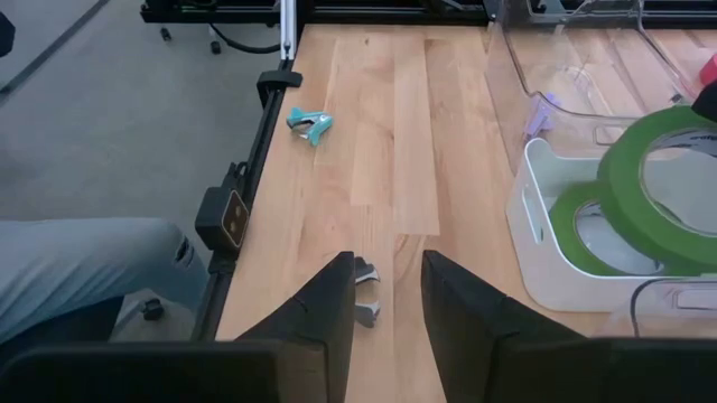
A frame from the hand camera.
What's the depth to the spot at pixel (x=473, y=95) in centimetres?
Answer:
~49.2 centimetres.
Camera-to-spot at pixel (x=318, y=299) range in centimetres?
Answer:
~7.2 centimetres.
Looking at this photo, what's the depth of the spot at pixel (x=61, y=367) in centimetres?
Answer:
~3.5 centimetres.
